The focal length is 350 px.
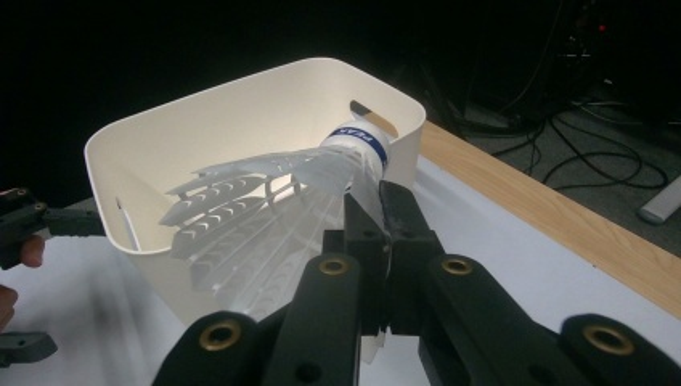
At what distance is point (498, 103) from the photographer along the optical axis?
144.4cm

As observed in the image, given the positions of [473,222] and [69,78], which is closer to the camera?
[473,222]

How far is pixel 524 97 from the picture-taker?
4.492ft

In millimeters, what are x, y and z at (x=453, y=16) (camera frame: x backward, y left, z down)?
(-1326, -435, -670)

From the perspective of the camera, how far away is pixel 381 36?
141.8cm

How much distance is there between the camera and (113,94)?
1.017 metres

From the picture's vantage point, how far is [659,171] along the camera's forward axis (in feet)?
4.376

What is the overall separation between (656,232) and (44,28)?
6.105 ft

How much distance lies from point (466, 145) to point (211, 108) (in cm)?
37.1

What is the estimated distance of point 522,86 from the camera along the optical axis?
134.6 cm

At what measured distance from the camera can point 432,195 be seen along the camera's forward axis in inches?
16.93

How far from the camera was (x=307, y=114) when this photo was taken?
1.407ft

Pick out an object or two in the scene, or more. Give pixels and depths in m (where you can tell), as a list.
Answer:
- basket [241,97]: 0.368 m
- shuttlecock [265,209]

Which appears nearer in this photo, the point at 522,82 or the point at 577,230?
the point at 577,230

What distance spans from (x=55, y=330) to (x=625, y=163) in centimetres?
177.9

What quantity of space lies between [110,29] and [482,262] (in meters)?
1.072

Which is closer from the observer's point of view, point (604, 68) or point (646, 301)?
point (646, 301)

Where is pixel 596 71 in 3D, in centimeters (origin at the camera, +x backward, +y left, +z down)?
(-167.4, -124.2, -58.5)
